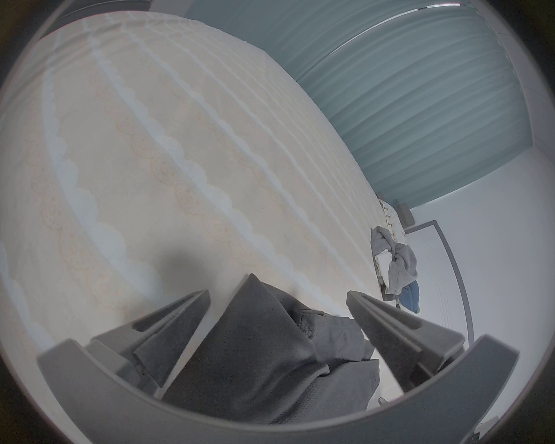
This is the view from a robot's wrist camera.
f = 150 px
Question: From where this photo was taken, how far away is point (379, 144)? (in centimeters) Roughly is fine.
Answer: 107 centimeters

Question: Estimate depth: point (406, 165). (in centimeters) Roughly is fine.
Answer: 108 centimeters

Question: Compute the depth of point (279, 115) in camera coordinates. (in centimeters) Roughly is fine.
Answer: 27 centimeters

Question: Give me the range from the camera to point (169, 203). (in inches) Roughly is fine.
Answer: 3 inches

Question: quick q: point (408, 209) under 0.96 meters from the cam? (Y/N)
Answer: N

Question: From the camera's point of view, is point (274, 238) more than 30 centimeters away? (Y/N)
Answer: N

